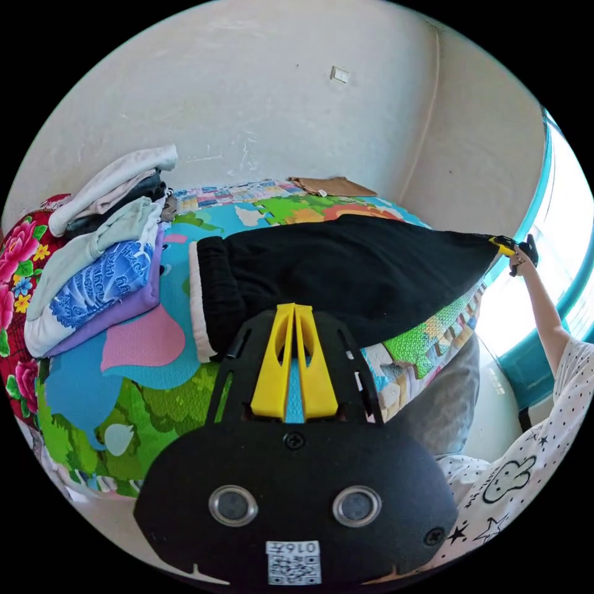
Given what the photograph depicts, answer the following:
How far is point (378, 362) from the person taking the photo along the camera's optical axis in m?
0.262

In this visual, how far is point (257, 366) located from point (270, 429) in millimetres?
32

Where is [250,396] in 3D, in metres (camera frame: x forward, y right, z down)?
(0.063, -0.019, 0.039)

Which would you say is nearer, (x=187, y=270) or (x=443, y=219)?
(x=187, y=270)

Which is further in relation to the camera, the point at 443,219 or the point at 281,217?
the point at 443,219

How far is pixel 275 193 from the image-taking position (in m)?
0.789

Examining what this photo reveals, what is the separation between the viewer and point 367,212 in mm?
731

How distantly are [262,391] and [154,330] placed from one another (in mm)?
319

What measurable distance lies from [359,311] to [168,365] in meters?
0.329

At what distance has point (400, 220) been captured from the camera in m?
0.734

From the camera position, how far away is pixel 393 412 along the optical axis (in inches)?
10.63

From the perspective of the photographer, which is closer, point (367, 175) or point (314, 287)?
point (314, 287)

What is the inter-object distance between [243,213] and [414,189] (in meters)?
2.067

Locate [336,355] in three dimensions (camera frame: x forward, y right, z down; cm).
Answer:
(8.2, 1.9, 2.6)

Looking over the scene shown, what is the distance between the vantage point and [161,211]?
453 mm

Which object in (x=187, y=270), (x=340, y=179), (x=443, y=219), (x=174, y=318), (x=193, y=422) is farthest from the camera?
(x=443, y=219)

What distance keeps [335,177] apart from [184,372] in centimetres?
149.7

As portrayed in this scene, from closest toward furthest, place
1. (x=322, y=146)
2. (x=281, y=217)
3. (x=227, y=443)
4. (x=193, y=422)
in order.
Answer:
1. (x=227, y=443)
2. (x=193, y=422)
3. (x=281, y=217)
4. (x=322, y=146)

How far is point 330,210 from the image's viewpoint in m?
0.681

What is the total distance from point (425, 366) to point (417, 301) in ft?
0.433

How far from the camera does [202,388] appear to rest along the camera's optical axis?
0.214 meters

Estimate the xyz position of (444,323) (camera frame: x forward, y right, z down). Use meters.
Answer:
(0.334, 0.360, 0.053)

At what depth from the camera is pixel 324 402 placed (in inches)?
2.45
